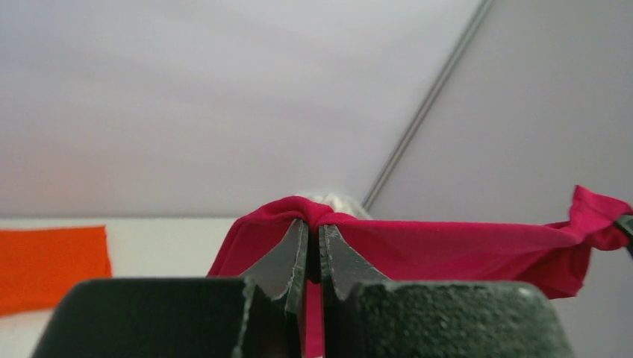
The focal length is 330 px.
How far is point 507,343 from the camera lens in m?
0.031

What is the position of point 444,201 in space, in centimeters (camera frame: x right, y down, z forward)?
(37.2, 4.8, 97.4)

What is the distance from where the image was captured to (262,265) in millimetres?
89

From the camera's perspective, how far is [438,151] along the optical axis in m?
0.981

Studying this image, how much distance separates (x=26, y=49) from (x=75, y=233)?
37.8 centimetres

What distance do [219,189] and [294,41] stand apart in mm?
433

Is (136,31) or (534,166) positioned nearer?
(136,31)

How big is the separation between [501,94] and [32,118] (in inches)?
40.50

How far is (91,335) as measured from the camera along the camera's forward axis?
3.2 centimetres

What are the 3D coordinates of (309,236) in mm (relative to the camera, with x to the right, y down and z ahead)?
(-3, 18, 119)

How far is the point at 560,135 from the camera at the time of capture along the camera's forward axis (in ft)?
2.416

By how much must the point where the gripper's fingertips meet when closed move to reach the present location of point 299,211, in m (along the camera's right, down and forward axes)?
(-0.007, -0.007, -0.007)

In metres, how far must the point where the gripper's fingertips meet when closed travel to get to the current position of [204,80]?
0.645

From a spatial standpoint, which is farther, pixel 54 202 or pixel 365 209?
pixel 365 209

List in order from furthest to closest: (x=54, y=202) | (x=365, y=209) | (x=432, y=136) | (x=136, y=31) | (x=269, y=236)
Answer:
(x=365, y=209) → (x=432, y=136) → (x=54, y=202) → (x=136, y=31) → (x=269, y=236)

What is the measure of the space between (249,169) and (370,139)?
38.2 cm

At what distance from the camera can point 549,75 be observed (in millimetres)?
747

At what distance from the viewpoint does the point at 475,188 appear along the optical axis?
35.33 inches

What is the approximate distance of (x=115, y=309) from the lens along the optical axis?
34 mm

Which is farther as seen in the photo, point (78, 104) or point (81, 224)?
point (81, 224)

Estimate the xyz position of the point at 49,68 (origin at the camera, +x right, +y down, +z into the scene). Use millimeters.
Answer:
(-470, -206, 572)

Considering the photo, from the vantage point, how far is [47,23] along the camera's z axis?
532 millimetres

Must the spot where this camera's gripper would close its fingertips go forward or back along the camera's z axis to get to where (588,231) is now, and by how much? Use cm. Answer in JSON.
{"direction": "forward", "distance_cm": 18.7}

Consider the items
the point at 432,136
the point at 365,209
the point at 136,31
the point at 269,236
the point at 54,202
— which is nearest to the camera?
the point at 269,236

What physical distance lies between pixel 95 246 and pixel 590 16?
1.167 m

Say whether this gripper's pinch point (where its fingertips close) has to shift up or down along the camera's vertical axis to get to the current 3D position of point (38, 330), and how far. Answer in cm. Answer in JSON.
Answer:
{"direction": "down", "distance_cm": 22.5}

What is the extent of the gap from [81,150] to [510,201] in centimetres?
99.7
